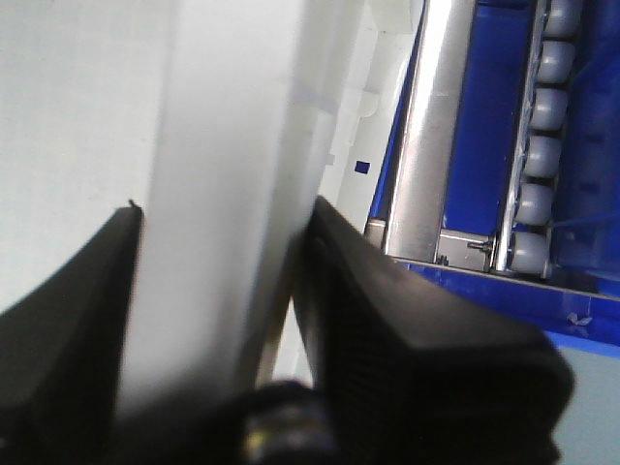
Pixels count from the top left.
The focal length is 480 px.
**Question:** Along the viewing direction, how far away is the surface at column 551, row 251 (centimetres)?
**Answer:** 33.9cm

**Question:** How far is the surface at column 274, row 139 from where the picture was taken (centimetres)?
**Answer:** 8.3cm

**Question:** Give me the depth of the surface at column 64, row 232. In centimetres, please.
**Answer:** 31.9cm

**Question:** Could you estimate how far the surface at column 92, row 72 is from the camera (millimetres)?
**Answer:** 310mm

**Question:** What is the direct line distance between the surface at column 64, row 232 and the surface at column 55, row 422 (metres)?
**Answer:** 0.287m

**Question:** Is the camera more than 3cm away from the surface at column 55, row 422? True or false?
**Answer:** true

